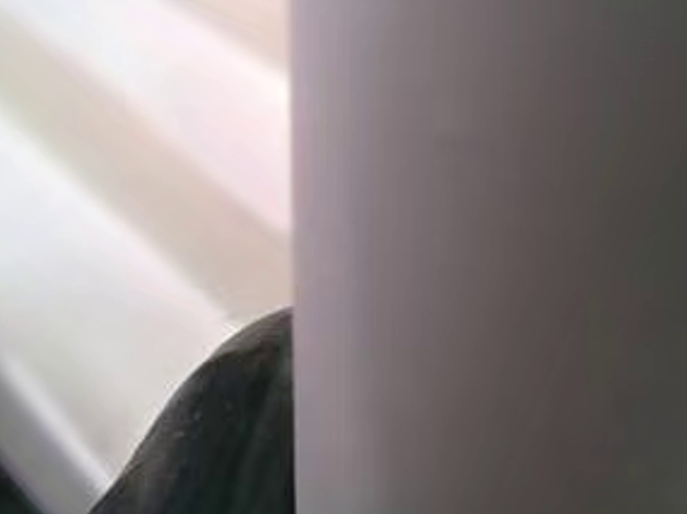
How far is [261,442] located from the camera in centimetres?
6.4

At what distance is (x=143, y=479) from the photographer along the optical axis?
0.066 m

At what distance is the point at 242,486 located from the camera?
6.2 cm

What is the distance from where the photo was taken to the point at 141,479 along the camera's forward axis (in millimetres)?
66

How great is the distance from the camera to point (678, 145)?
0.154 feet

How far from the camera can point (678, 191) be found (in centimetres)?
4.8

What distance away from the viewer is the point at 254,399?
66 mm

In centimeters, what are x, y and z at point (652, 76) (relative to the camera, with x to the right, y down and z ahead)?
(1.5, -0.9, 4.6)

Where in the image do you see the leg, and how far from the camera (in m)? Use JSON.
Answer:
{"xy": [627, 150], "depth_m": 0.048}

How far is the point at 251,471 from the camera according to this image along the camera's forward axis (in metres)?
0.063
